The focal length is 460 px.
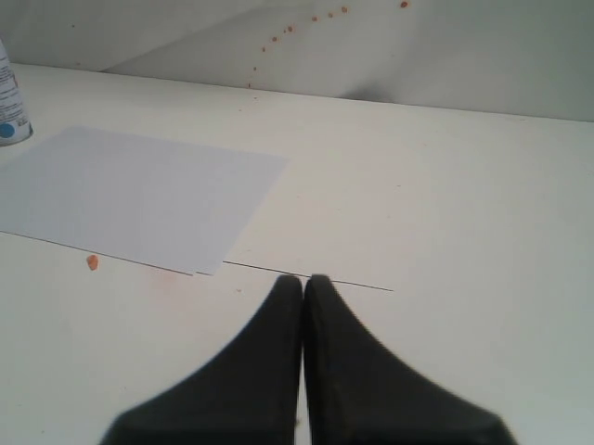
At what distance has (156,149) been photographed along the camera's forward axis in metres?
0.57

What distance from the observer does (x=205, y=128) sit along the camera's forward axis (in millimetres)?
618

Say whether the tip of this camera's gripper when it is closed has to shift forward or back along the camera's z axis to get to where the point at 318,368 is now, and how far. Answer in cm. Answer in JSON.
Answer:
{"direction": "back", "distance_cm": 4.5}

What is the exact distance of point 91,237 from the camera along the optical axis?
1.379 ft

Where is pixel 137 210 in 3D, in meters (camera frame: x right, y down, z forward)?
(-0.157, 0.006, 0.457)

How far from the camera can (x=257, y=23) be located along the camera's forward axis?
677 millimetres

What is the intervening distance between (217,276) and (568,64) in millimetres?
531

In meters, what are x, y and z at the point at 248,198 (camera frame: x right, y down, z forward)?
(-0.050, -0.006, 0.475)

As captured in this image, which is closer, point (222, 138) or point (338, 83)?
point (222, 138)

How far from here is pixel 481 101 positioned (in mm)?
660

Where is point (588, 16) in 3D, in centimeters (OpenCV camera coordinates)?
(35.7, -23.0, 56.1)

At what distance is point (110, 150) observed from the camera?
56.4cm

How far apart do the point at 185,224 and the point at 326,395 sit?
15.32 inches

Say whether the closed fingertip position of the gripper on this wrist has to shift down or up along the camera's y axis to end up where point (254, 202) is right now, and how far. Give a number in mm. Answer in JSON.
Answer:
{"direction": "up", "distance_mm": 36}

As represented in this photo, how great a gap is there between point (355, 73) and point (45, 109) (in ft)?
1.49

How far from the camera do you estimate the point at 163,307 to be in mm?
350

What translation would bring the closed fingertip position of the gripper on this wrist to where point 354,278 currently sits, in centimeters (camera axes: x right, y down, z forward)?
(4.6, 2.7, 25.7)

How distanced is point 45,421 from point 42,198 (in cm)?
26.6

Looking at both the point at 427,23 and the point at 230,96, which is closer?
the point at 427,23

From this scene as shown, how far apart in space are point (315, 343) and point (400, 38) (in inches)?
24.66

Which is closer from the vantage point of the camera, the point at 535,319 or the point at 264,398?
the point at 264,398

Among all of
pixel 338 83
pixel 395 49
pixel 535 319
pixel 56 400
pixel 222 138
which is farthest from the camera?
pixel 338 83

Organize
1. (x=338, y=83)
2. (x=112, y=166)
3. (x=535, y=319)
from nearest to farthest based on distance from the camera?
(x=535, y=319)
(x=112, y=166)
(x=338, y=83)

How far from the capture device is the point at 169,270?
1.261 ft

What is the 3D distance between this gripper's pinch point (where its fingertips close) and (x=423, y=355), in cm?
22.5

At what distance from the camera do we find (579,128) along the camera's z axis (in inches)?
24.44

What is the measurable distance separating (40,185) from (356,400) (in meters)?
0.52
